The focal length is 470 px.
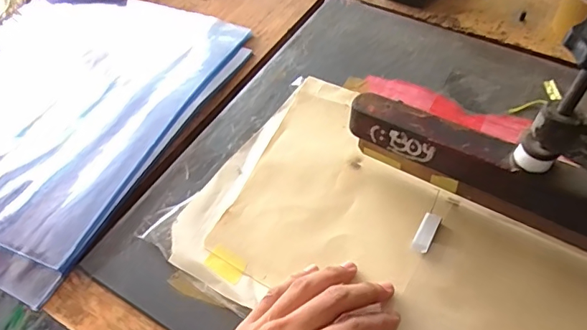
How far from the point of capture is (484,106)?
43.0cm

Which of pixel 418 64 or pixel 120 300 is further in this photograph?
pixel 418 64

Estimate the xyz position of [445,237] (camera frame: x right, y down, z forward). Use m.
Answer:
(0.111, 0.053, 0.342)

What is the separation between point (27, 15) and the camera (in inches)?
22.50

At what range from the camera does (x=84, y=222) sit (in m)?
0.363

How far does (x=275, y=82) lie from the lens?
46.2cm

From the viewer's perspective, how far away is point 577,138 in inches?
10.38

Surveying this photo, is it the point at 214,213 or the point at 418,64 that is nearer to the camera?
the point at 214,213

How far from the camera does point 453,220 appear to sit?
351 mm

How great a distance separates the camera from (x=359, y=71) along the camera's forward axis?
46.7cm

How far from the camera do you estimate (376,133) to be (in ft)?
1.145

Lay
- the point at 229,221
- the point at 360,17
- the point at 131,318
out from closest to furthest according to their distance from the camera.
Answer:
1. the point at 131,318
2. the point at 229,221
3. the point at 360,17

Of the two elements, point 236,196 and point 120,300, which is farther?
point 236,196

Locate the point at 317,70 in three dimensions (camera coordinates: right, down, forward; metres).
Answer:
(0.024, -0.095, 0.470)

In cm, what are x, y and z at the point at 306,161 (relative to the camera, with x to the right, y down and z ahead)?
(1.1, -0.3, 39.6)

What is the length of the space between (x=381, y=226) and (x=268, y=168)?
10.5cm

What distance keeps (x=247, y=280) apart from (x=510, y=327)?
0.597ft

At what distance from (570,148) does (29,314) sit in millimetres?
1085

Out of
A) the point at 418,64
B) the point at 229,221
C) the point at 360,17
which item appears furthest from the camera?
the point at 360,17

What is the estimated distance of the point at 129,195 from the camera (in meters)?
0.382

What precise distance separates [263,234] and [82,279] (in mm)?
137

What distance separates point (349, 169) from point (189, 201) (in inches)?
5.26

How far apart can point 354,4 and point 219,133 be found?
238mm
